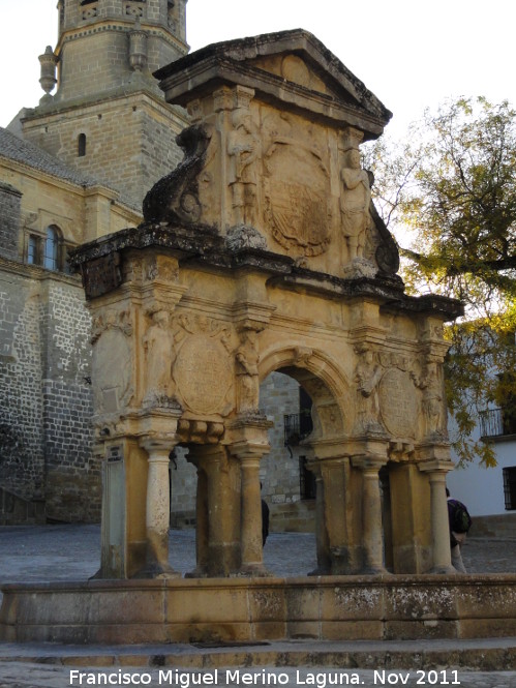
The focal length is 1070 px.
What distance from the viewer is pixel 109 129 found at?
137ft

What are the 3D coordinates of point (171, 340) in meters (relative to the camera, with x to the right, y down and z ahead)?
(-0.88, -0.03, 10.84)

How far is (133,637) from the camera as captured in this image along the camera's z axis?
9.27 meters

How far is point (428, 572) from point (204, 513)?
3080 millimetres

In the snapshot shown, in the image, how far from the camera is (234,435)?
11258mm

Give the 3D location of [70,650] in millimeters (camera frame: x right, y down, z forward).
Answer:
(-1509, 2468, 8626)

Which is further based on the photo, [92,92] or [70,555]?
[92,92]

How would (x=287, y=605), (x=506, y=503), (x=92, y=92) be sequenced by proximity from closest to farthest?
(x=287, y=605) → (x=506, y=503) → (x=92, y=92)

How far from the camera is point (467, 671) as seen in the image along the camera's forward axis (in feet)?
26.0

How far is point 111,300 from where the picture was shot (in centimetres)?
1118

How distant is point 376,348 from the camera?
12882 millimetres

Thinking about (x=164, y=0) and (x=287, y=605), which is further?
(x=164, y=0)

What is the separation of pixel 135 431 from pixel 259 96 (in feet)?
14.4

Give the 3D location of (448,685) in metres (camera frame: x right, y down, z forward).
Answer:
(1.28, 2.29, 7.17)

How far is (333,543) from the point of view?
12390mm

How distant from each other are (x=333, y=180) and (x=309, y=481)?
675 inches

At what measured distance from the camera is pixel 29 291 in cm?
3347

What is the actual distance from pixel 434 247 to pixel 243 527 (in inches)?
371

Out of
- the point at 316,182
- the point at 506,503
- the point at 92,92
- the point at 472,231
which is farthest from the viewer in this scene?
the point at 92,92

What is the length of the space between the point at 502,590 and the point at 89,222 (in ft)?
99.8

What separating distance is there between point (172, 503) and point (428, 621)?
75.3 feet

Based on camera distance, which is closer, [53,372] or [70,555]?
[70,555]

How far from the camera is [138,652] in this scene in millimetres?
8352
